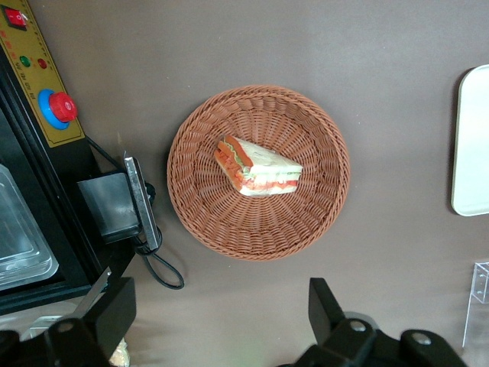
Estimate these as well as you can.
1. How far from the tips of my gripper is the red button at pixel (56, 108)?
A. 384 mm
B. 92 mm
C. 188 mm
A
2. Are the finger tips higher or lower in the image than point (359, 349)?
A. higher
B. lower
A
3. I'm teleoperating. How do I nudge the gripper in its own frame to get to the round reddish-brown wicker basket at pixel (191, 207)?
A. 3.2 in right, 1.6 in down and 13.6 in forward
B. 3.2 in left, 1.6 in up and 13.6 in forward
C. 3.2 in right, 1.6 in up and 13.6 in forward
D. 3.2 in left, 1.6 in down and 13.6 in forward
D
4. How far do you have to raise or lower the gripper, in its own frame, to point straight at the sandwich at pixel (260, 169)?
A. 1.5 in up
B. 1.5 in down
A
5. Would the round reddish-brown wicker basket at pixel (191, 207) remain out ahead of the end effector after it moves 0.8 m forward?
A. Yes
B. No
B
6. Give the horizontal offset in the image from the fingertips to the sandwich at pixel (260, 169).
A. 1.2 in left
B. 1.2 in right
B
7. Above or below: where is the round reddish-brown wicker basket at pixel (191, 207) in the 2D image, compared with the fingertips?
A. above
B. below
A
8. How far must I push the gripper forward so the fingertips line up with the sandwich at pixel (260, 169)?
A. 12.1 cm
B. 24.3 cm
B
